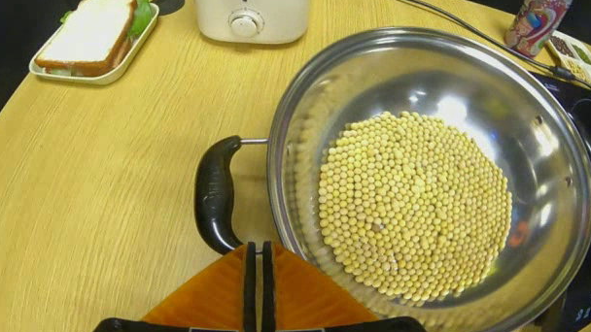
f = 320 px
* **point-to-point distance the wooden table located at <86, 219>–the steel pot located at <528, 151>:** 390 millimeters.
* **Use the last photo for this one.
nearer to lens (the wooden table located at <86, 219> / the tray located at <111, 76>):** The wooden table.
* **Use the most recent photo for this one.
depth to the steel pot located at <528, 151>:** 233 millimeters.
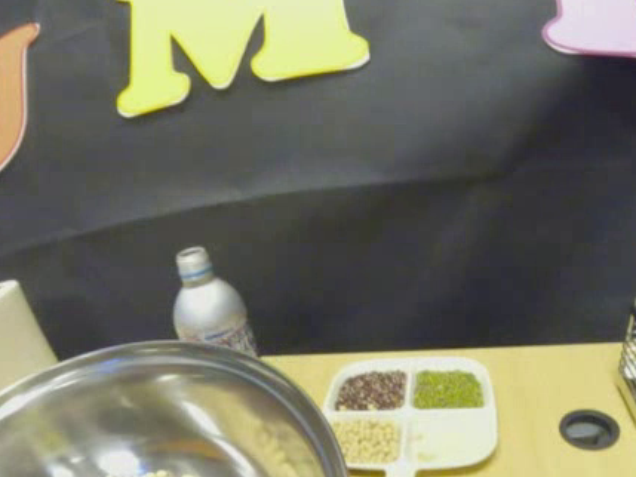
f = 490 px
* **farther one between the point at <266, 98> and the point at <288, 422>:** The point at <266, 98>.
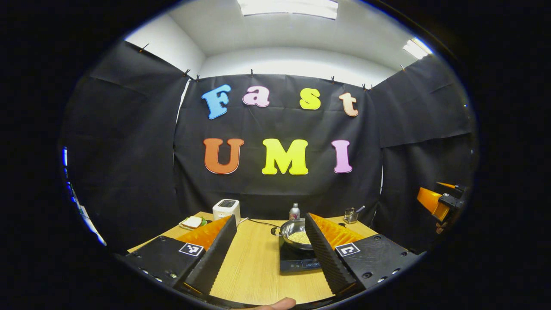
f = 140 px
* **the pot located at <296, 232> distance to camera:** 529 millimeters.
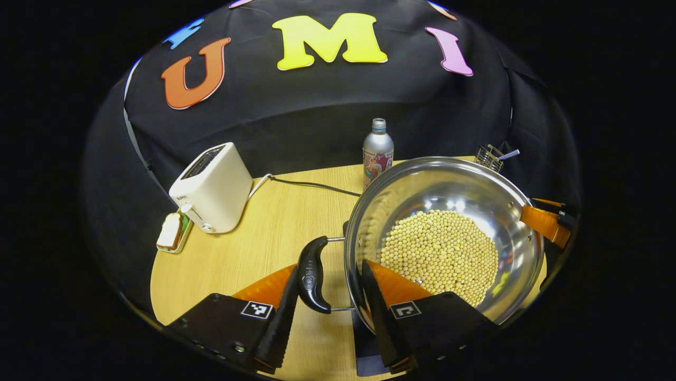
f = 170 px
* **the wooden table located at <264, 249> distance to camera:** 297 millimeters.
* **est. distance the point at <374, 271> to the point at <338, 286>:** 146 millimeters.
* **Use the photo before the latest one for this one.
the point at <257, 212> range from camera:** 975 millimeters.
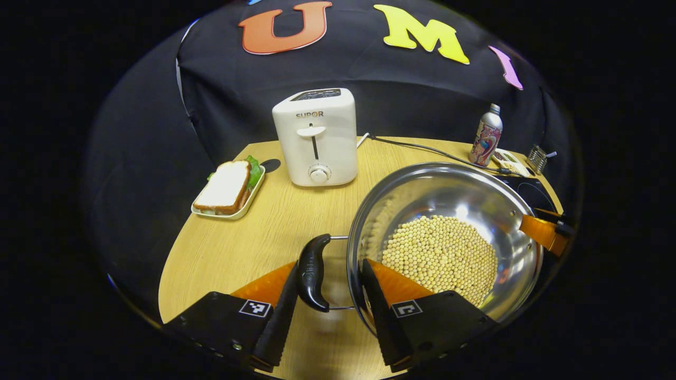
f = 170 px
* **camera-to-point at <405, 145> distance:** 392 millimeters.
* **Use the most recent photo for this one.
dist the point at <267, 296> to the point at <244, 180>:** 238 millimeters.
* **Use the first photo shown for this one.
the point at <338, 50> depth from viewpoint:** 207 millimeters.
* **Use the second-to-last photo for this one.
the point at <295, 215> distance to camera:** 363 millimeters.
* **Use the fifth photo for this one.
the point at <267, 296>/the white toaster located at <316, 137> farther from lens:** The white toaster located at <316, 137>.
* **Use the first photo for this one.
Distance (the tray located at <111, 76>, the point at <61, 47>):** 82 millimeters.
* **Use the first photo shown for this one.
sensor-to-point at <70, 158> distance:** 227 millimeters.
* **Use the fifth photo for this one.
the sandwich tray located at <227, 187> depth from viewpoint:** 250 millimeters.
